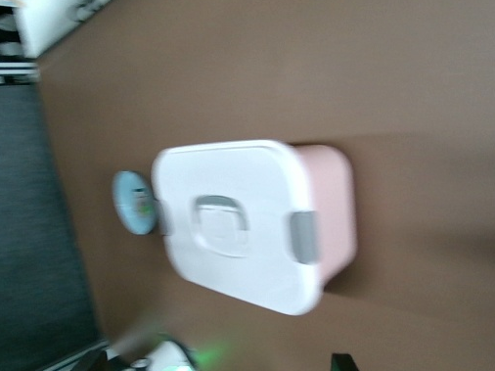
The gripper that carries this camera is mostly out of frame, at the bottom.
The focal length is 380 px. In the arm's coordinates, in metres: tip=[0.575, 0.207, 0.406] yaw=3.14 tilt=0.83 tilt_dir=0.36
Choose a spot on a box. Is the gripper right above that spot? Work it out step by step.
Box: at (247, 232)
Where the gripper would land: (490, 179)
Error right in the picture ≈ -0.239 m
Error up in the picture ≈ -0.085 m
Picture right, in the arm's axes = (cos(yaw), sin(yaw)) = (cos(3.14), sin(3.14)) = (-1.000, 0.002)
Picture up, in the arm's axes = (-sin(yaw), cos(yaw)) = (-0.002, -1.000)
Move = error right · picture right + error up · picture up = -0.239 · (-1.000, 0.002) + (-0.085) · (-0.002, -1.000) = (0.239, 0.085) m
Target = tip + move = (0.575, 0.207) + (0.239, 0.085) = (0.814, 0.292) m
Distance to move = √(0.239² + 0.085²) = 0.254 m
Lined up (within 0.02 m)? 0.254 ≥ 0.02, so no
